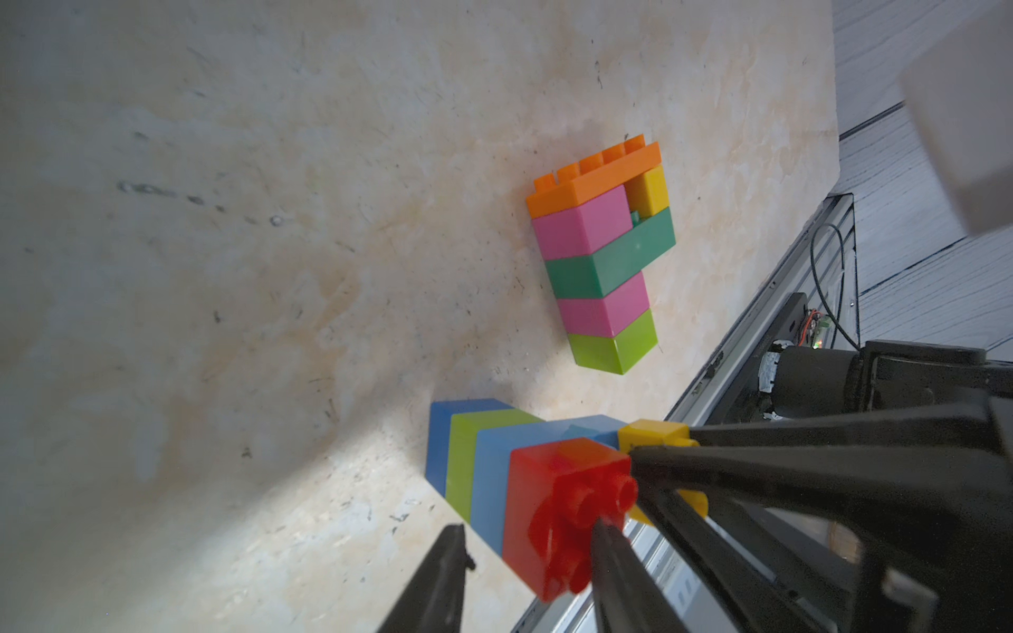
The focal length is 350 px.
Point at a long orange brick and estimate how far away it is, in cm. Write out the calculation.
Pixel: (628, 159)
Endpoints: (527, 204), (659, 148)
Span in pixels = √((659 − 527)² + (204 − 148)²) = 143 px
Physical span ≈ 6.6 cm
Depth = focal length × physical span ÷ span in pixels = 350 × 6.6 ÷ 143 = 16.2 cm
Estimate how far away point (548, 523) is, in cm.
8.4
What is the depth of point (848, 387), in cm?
26.7
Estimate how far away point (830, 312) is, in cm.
39.6
